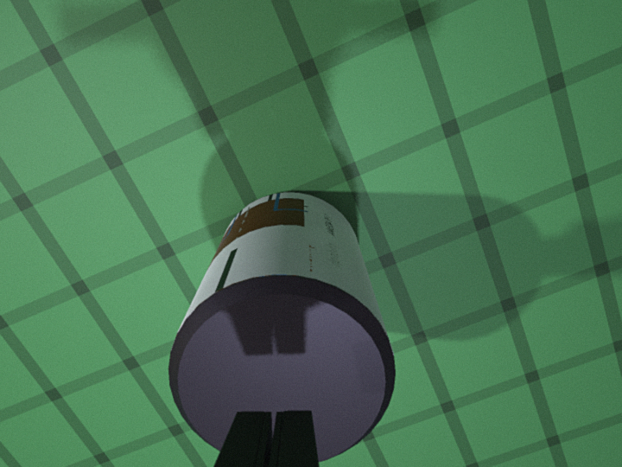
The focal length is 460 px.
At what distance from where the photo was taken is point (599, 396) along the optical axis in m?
0.285

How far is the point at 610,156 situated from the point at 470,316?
110 millimetres

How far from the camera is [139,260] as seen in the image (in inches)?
9.85

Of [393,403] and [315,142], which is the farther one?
[393,403]

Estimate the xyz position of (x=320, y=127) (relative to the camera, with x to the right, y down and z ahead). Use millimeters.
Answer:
(5, -52, 228)

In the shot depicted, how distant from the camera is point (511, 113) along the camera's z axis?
228mm

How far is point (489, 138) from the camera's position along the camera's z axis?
0.232 m

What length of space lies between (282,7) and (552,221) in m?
0.175

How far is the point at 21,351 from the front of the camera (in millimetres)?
268

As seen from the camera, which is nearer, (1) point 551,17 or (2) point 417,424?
(1) point 551,17

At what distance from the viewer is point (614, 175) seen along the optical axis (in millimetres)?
239

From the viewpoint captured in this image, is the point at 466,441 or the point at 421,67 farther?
the point at 466,441

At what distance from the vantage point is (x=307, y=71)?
0.220 m

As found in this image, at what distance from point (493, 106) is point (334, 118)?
7.8 centimetres

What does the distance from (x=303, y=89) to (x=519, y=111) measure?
0.107 meters

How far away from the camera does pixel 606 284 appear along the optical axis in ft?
0.852

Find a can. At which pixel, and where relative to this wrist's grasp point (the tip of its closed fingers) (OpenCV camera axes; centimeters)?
(285, 328), offset (0.1, -2.2, 2.8)

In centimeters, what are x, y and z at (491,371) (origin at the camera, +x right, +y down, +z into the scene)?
(10.8, 8.3, 27.8)
